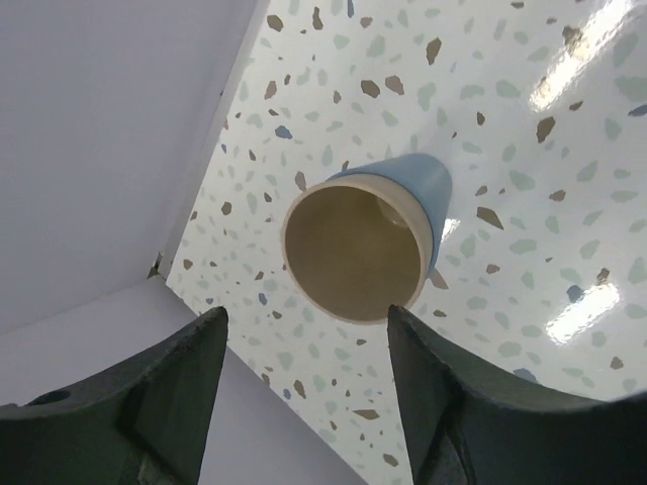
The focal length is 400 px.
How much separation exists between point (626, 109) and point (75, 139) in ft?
1.451

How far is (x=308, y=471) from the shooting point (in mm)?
491

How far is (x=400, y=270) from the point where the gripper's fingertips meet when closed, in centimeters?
12.5

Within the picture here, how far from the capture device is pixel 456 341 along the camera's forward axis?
0.375 metres

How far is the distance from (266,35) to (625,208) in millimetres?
346

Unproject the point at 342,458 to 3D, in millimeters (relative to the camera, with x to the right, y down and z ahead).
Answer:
(15, 268, 493)

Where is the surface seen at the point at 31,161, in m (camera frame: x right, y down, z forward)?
(-0.256, -0.073, 0.334)

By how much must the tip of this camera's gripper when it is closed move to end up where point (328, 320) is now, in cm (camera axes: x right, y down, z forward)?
(0.6, 6.0, 29.5)

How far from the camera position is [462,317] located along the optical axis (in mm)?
366

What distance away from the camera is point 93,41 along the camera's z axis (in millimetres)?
305

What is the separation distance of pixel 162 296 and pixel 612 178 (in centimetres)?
55.9

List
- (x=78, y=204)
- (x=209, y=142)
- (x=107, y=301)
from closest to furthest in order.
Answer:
1. (x=78, y=204)
2. (x=209, y=142)
3. (x=107, y=301)

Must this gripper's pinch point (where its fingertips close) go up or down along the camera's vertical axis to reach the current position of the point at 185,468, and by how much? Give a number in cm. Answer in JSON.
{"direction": "down", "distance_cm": 3.3}

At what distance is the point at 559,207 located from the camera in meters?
0.304

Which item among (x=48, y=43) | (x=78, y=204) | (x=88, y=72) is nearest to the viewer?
(x=48, y=43)

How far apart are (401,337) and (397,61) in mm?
282

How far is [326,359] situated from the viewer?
1.510 ft

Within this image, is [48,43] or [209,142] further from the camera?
[209,142]

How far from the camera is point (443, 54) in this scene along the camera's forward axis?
0.314m

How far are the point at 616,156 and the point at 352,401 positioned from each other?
0.353 metres

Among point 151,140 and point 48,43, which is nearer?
point 48,43

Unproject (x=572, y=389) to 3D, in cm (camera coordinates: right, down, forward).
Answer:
(20.9, 12.4, 33.5)

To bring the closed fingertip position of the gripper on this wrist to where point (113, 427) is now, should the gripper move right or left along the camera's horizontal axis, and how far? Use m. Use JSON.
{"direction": "left", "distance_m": 0.029}

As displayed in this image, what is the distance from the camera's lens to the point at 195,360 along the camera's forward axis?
0.359 feet

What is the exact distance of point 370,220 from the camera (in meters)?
0.311

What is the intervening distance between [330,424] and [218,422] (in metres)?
0.137

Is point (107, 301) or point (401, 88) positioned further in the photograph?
point (107, 301)
